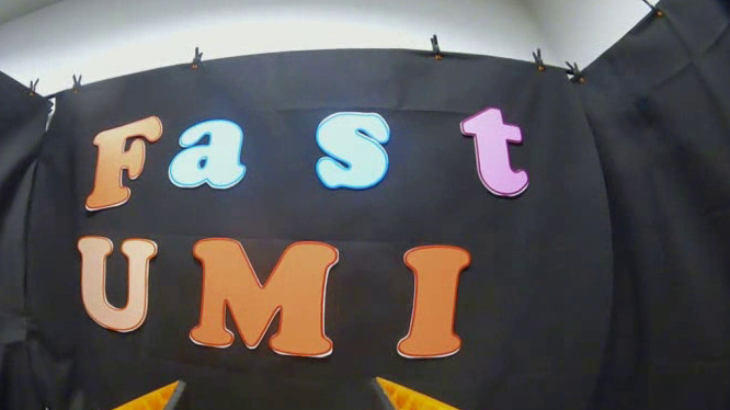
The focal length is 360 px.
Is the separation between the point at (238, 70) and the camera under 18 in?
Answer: no
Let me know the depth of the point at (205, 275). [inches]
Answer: I'd estimate 32.7 in.
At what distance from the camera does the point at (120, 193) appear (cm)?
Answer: Looks like 92.1 cm.
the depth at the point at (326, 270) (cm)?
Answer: Around 83.4 cm.
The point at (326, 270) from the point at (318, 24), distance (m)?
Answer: approx 1.219 m
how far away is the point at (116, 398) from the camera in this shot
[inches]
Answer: I'd say 28.4 in.
